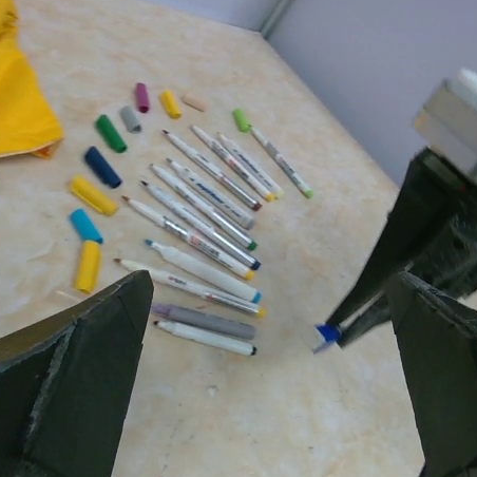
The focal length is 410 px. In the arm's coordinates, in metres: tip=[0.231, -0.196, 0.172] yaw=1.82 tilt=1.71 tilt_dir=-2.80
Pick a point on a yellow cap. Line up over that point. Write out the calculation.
Yellow cap: at (83, 189)
Where the gripper would land: (126, 440)
Gap right in the image: about -0.089 m
Gap up in the image: about 0.167 m
Image right, in the arm's axes = (cos(yaw), sin(yaw)) = (cos(1.82), sin(1.82)) = (-0.247, 0.969)
Image up, in the arm's axes = (-sin(yaw), cos(yaw)) = (-0.969, -0.247)
Move = gap right * image right + gap up * image up = -0.089 * (-0.247, 0.969) + 0.167 * (-0.969, -0.247) = (-0.140, -0.127) m
Target = tip + move = (0.231, -0.196) + (-0.140, -0.127) = (0.091, -0.323) m
Distance to move = sqrt((-0.140)^2 + (-0.127)^2) = 0.189 m
Lined up before the move (within 0.02 m)? 0.189 >= 0.02, so no
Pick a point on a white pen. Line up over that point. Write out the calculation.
White pen: at (266, 144)
Where the gripper would land: (126, 440)
Gap right in the image: about 0.079 m
Gap up in the image: about 0.404 m
Image right, in the arm's axes = (cos(yaw), sin(yaw)) = (cos(1.82), sin(1.82)) = (-0.247, 0.969)
Image up, in the arm's axes = (-sin(yaw), cos(yaw)) = (-0.969, -0.247)
Move = gap right * image right + gap up * image up = 0.079 * (-0.247, 0.969) + 0.404 * (-0.969, -0.247) = (-0.411, -0.023) m
Target = tip + move = (0.231, -0.196) + (-0.411, -0.023) = (-0.180, -0.219) m
Distance to move = sqrt((-0.411)^2 + (-0.023)^2) = 0.412 m
Lined up before the move (within 0.02 m)? 0.412 >= 0.02, so no
